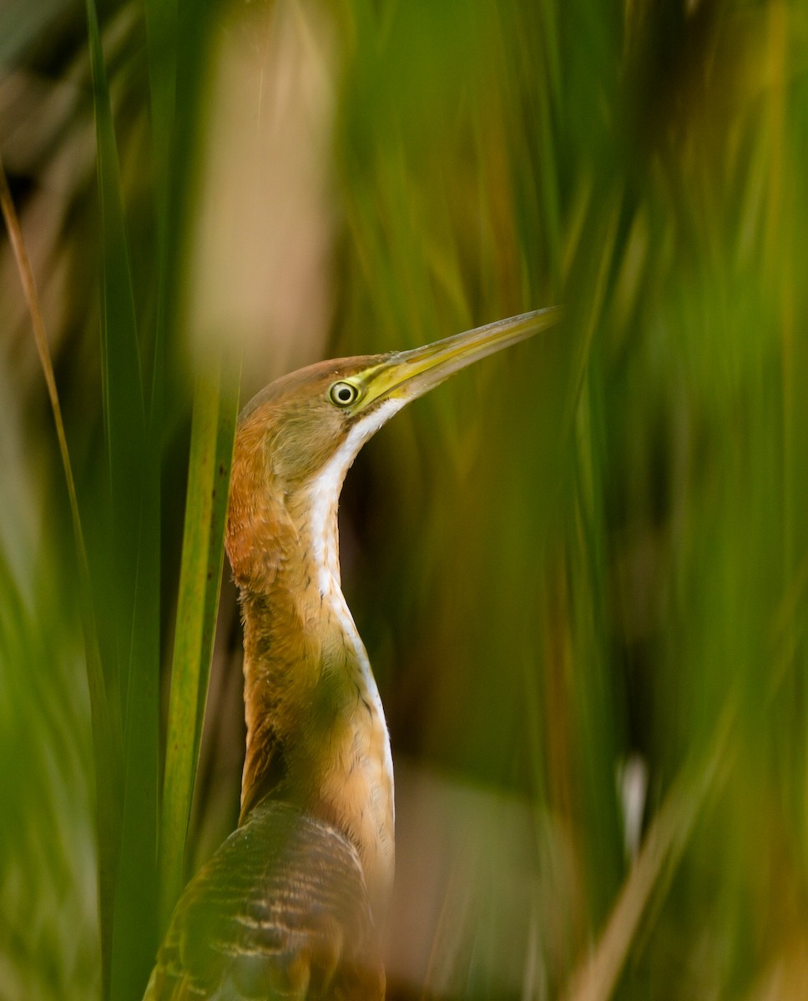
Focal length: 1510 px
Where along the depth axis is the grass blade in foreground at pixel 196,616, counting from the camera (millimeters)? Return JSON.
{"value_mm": 355}
